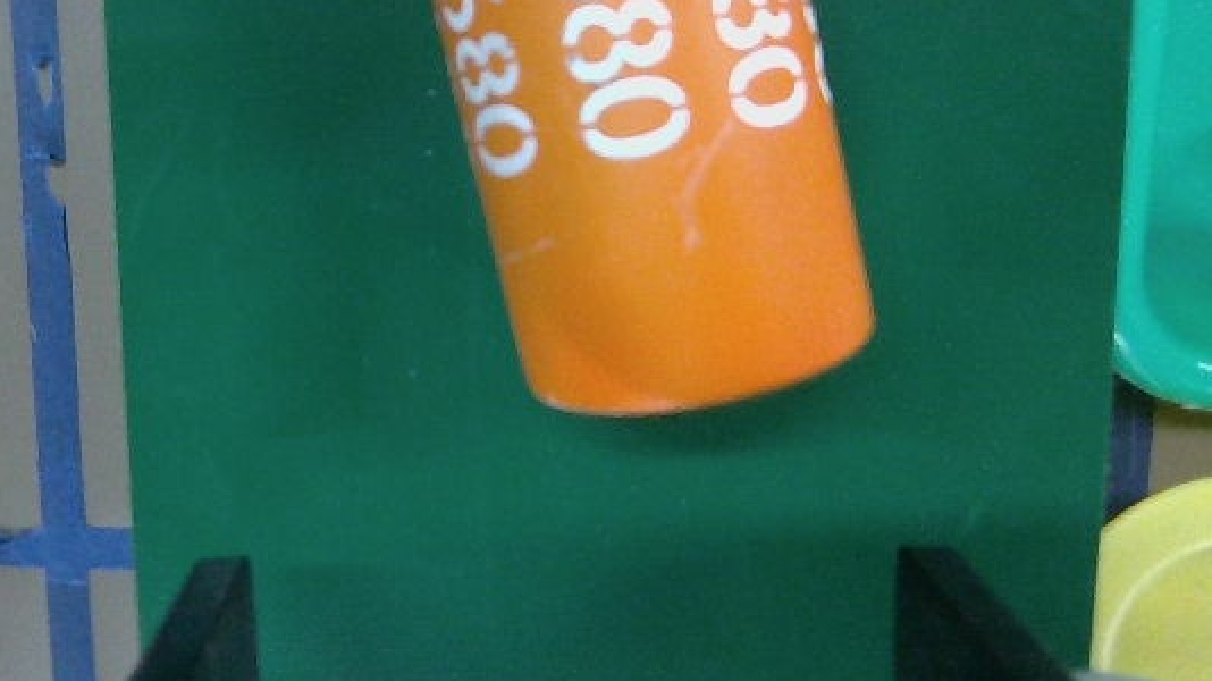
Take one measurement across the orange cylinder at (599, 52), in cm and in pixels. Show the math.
Actual span ≈ 4.5 cm
Opposite edges: (453, 86), (812, 5)
Span in pixels = sqrt((812 - 453)^2 + (86 - 5)^2) = 368 px
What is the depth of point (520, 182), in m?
0.127
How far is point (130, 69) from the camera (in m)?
0.154
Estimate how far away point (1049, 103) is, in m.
0.153
